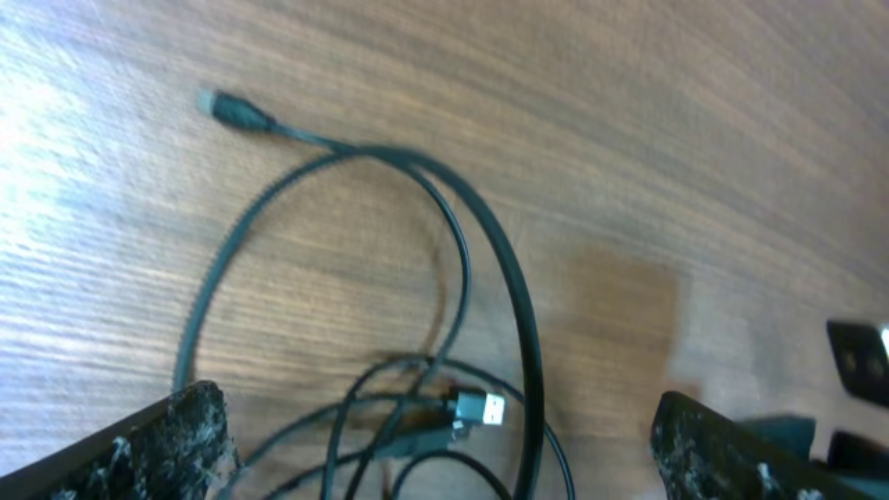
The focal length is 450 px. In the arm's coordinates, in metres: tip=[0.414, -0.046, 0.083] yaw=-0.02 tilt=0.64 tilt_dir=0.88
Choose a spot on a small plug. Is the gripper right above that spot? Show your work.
Small plug: at (232, 110)
Where the gripper would land: (342, 339)
Error right in the picture ≈ -0.042 m
Error up in the picture ≈ 0.086 m
Picture right, in the arm's axes = (cos(yaw), sin(yaw)) = (cos(-0.02), sin(-0.02)) = (1.000, -0.020)
Picture up, in the arm's axes = (-sin(yaw), cos(yaw)) = (0.020, 1.000)
Move = error right · picture right + error up · picture up = -0.042 · (1.000, -0.020) + 0.086 · (0.020, 1.000) = (-0.040, 0.087) m
Target = tip + move = (0.414, -0.046) + (-0.040, 0.087) = (0.374, 0.041) m
Distance to move = √((-0.040)² + 0.087²) = 0.096 m
Lined up (within 0.02 m)? 0.096 ≥ 0.02, so no
